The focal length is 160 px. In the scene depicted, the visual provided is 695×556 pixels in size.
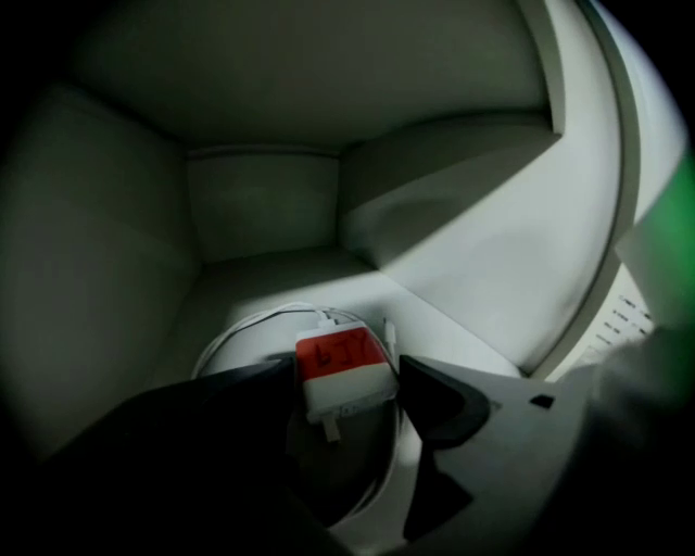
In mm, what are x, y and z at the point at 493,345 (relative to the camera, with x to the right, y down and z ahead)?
(144, 67, 122)

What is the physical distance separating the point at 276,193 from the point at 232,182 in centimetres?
8.4

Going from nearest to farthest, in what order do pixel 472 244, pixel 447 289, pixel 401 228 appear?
pixel 472 244, pixel 447 289, pixel 401 228

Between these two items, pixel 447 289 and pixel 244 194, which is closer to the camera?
pixel 447 289

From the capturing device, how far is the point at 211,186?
220 mm

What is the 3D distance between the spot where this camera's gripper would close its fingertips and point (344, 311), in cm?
7.2

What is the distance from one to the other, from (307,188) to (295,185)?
1.02 inches

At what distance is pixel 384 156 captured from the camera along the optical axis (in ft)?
0.67

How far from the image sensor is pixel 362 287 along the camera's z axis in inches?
8.99

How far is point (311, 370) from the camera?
8.3 cm

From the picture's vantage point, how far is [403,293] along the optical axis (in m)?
0.22

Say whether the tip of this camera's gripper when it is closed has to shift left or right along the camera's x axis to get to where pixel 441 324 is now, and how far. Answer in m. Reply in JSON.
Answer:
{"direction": "right", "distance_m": 0.097}

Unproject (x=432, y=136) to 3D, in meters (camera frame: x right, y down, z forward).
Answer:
(0.094, -0.155, 0.133)

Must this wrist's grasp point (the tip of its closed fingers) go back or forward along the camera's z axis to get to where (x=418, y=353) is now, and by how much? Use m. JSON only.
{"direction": "forward", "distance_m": 0.021}

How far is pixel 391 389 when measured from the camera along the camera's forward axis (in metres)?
0.08

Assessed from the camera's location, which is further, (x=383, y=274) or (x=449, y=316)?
(x=383, y=274)

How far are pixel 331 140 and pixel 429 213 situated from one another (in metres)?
0.20

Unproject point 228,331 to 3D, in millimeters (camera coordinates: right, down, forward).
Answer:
(-116, 53, 137)

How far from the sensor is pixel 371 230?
0.27m

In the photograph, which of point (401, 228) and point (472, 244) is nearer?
point (472, 244)

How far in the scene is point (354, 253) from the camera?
334 millimetres

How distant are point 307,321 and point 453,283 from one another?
6.29 inches

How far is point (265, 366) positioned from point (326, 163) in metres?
0.36

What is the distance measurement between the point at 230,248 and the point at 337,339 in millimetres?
310

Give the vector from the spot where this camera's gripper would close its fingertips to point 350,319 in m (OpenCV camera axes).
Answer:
(-0.004, -0.010, 0.057)

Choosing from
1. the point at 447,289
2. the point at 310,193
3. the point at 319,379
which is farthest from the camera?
the point at 310,193

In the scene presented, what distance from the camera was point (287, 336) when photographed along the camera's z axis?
0.14 meters
